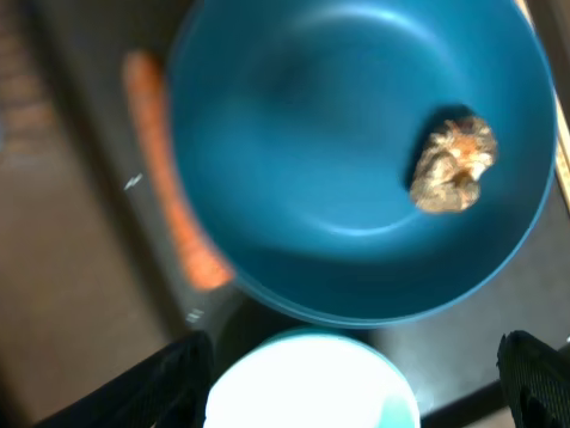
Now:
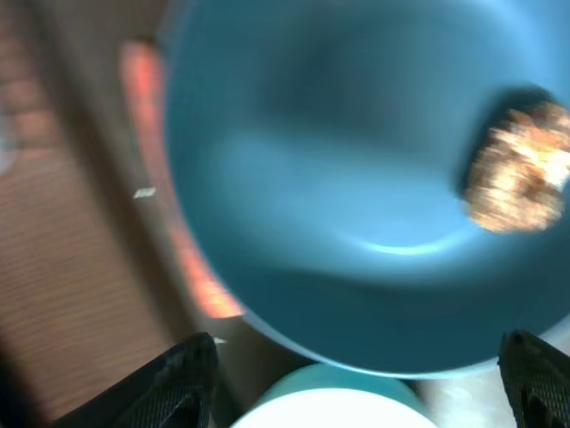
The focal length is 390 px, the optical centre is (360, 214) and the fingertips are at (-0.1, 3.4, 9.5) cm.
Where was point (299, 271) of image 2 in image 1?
[275, 249]
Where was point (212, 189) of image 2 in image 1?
[206, 174]
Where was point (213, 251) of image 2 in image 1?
[211, 227]
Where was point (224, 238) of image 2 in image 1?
[217, 218]
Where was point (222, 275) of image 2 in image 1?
[217, 244]
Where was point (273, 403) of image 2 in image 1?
[253, 356]
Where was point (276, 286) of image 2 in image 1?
[259, 257]
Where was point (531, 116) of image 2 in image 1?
[458, 125]
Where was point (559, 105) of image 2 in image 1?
[480, 118]
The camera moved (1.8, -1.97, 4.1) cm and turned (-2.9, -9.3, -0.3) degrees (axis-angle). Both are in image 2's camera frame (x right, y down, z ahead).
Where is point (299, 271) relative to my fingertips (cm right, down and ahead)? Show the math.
Match in image 1: (275, 249)
Lens distortion: small
Without the rotation = (275, 249) rotated by (2.9, 9.3, 0.3) degrees = (340, 228)
Shift in y = 228 − 271 = -43 px
Pixels from centre = 228 − 214 = 14 px
Depth = (focal length × move down − pixels from centre × move ahead) / shift = (390 × (-1.97) − 14 × 4.1) / (-43) = (-768.3 − 57.4) / (-43) = -825.7 / (-43) = 19.2 cm
Right of the camera = (x − centre x) × depth / focal length = (299 − 360) × 19.2 / 390 = -3.0 cm
Down from the camera = (y − centre y) × depth / focal length = (271 − 214) × 19.2 / 390 = 2.8 cm
From the fingertips = (right, down, depth) − fingertips = (-3.0, 2.8, 19.2) − (-0.1, 3.4, 9.5) = (-2.9, -0.6, 9.7) cm
Between the fingers? no
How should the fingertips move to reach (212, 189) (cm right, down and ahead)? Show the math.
Match in image 1: (206, 174)
Lens distortion: small
Without the rotation = (206, 174) rotated by (2.9, 9.3, 0.3) degrees = (275, 156)
Shift in x = 275 − 212 = 63 px
Pixels from centre = 275 − 360 = -85 px
Depth = (focal length × move right − pixels from centre × move ahead) / shift = (390 × 1.8 − (-85) × 4.1) / 63 = (702 − (-348.5)) / 63 = 1050.5 / 63 = 16.7 cm
Right of the camera = (x − centre x) × depth / focal length = (212 − 360) × 16.7 / 390 = -6.3 cm
Down from the camera = (y − centre y) × depth / focal length = (189 − 214) × 16.7 / 390 = -1.1 cm
From the fingertips = (right, down, depth) − fingertips = (-6.3, -1.1, 16.7) − (-0.1, 3.4, 9.5) = (-6.2, -4.5, 7.2) cm
Between the fingers? no
